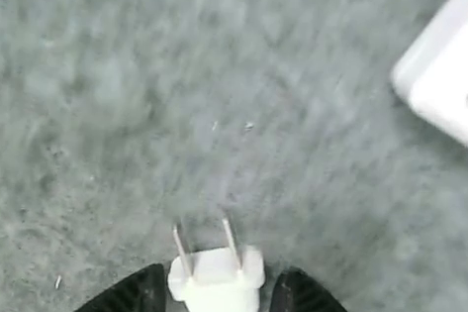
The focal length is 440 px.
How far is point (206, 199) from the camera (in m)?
0.119
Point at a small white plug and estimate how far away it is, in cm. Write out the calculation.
Location: (217, 281)
Edges: (171, 294), (258, 299)
Apparent size = √((258 − 171)² + (299 − 294)²) = 87 px
Physical size ≈ 2.3 cm
Distance = focal length × physical size / apparent size = 440 × 2.3 / 87 = 11.6 cm
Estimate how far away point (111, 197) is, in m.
0.122
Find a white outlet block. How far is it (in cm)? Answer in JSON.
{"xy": [445, 77], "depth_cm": 8.1}
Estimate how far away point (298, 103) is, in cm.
10.5
